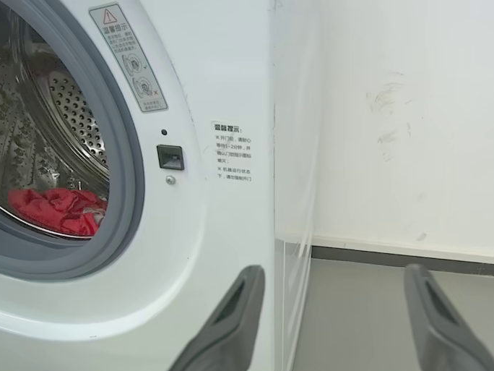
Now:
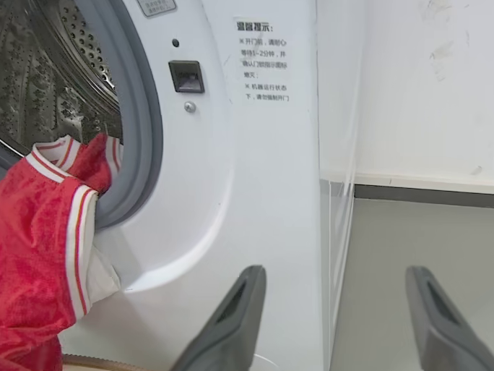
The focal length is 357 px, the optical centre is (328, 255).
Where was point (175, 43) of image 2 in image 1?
[164, 132]
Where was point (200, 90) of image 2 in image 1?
[180, 168]
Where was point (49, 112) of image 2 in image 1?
[27, 169]
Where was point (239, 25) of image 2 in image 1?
[216, 126]
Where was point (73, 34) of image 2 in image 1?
[59, 101]
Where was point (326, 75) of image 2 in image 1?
[283, 162]
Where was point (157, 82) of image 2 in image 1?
[144, 158]
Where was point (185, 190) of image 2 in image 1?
[158, 246]
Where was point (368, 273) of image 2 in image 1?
[323, 328]
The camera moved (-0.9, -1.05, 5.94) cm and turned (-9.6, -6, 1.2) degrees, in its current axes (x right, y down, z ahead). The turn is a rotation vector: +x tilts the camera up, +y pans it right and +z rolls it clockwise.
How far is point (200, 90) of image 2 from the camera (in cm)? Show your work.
Same point in image 1: (180, 168)
Lens distortion: small
With the camera's turn undone = (180, 168) rotated by (9.6, 6, -1.2) degrees = (213, 109)
Disparity in y = 109 - 90 = 19 px
Pixels from centre = 109 - 255 = -146 px
Depth = (focal length * move down - pixels from centre * move ahead) / disparity = (357 * (-1.05) - (-146) * 5.94) / 19 = (-374.85 - (-867.24)) / 19 = 492.39 / 19 = 25.9 cm
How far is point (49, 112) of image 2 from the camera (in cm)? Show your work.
Same point in image 1: (27, 169)
Lens distortion: too large to triangulate
Estimated depth ~ 59.6 cm
